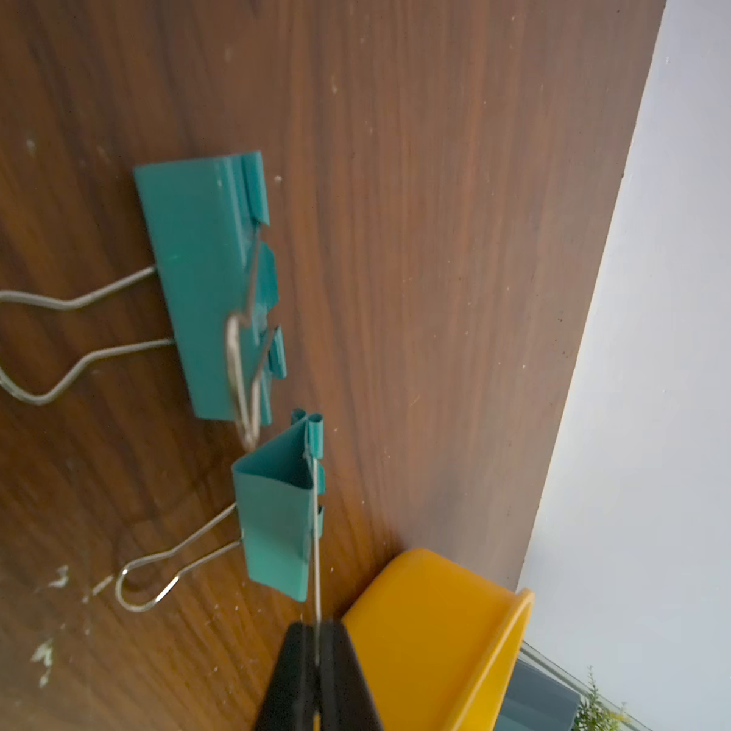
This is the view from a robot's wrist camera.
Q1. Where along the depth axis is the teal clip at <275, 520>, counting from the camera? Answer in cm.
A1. Estimated at 10.8cm.

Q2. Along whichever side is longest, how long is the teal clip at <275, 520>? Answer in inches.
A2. 1.8in.

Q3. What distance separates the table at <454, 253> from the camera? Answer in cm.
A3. That's 18.3cm.

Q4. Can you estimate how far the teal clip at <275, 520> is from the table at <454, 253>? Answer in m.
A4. Looks like 0.138m.

